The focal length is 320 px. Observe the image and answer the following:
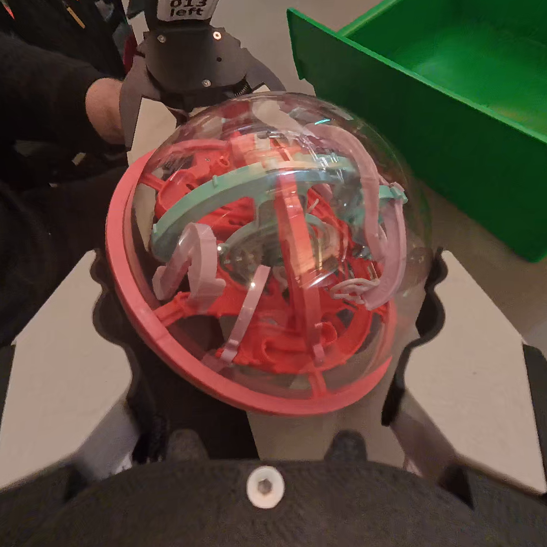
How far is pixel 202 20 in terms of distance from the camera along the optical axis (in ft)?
0.74

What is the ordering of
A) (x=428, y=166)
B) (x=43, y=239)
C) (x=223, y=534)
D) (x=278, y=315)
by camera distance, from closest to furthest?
(x=223, y=534) < (x=278, y=315) < (x=428, y=166) < (x=43, y=239)

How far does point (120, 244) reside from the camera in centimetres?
12.6

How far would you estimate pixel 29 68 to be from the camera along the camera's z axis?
0.982 ft

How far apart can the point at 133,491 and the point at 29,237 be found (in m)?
0.36

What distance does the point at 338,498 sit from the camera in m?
0.05

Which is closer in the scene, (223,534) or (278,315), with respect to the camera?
(223,534)

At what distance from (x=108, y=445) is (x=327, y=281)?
8.5cm

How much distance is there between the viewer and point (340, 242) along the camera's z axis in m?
0.12

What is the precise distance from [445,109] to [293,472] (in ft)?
0.71

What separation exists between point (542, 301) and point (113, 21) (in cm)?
260.3

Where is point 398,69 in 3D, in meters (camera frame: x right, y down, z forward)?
(0.080, -0.131, 0.201)

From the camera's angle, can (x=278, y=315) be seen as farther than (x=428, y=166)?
No

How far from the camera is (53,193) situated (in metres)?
0.42

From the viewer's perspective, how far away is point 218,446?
23.0cm

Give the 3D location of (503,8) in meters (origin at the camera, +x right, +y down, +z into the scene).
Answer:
(0.227, -0.263, 0.311)

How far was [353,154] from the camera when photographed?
13.1cm

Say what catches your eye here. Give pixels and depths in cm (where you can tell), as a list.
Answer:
- green bin (484, 103)
- maze ball (259, 279): 11.5 cm
